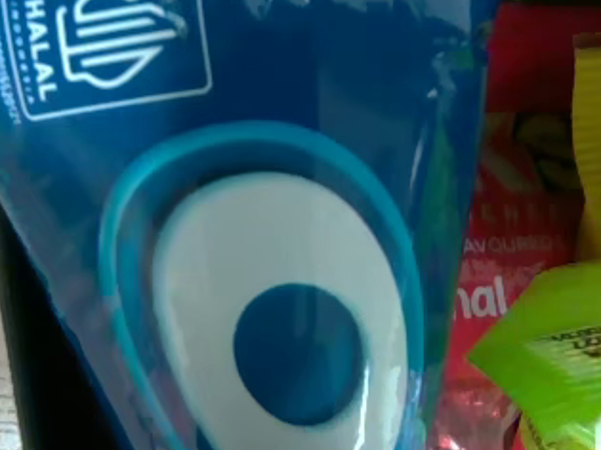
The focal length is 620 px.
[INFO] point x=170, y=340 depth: 0.06 meters
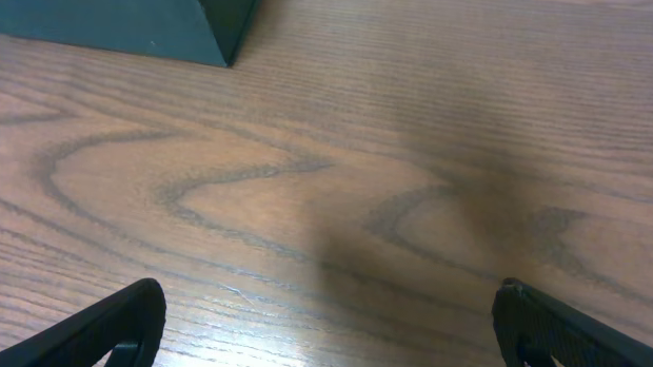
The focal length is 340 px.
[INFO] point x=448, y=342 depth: 0.18 meters
